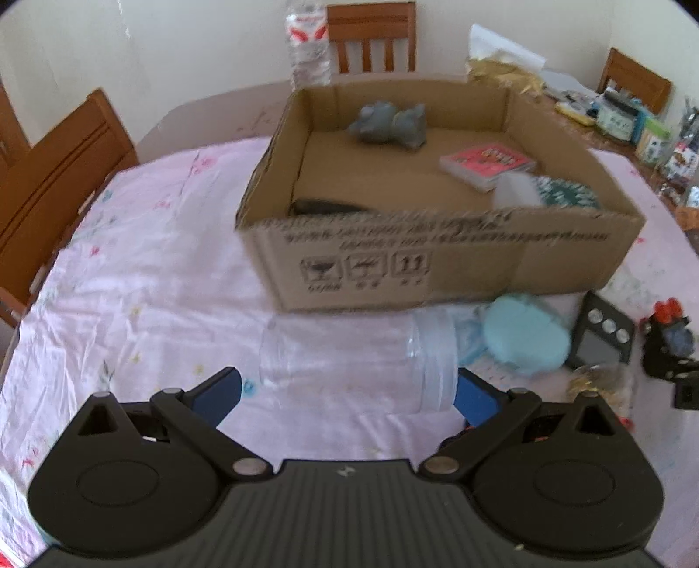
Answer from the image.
### I want to know how far the cardboard box at column 436, row 262 is from the camera.
It's roughly 169 millimeters from the lens.

### Give me the depth of the grey figurine at column 388, row 124.
284 millimeters, roughly.

### Any idea how far the spot at column 162, row 419 is from the red booklet at column 487, row 165?
About 286 millimeters.

